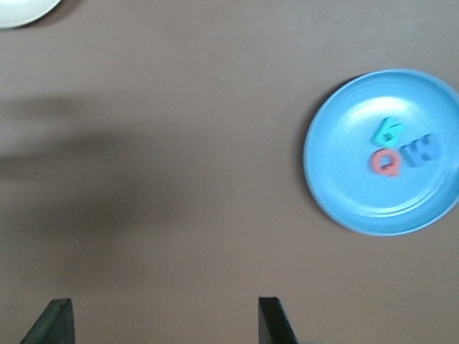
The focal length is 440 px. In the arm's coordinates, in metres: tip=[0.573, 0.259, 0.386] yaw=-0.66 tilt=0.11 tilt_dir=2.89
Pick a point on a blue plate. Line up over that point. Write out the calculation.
Blue plate: at (390, 152)
Going straight down, the gripper lands at: (214, 152)
Error right in the image ≈ 0.212 m
Error up in the image ≈ 0.002 m
Image right, in the arm's axes = (cos(yaw), sin(yaw)) = (cos(-0.66), sin(-0.66)) = (0.790, -0.613)
Image up, in the arm's axes = (-sin(yaw), cos(yaw)) = (0.613, 0.790)
Move = error right × image right + error up × image up = 0.212 × (0.790, -0.613) + 0.002 × (0.613, 0.790) = (0.169, -0.128) m
Goal = tip + move = (0.573, 0.259) + (0.169, -0.128) = (0.742, 0.131) m
Length of the move = √(0.169² + (-0.128)²) = 0.212 m
Already lined up (within 0.02 m)? 0.212 ≥ 0.02, so no
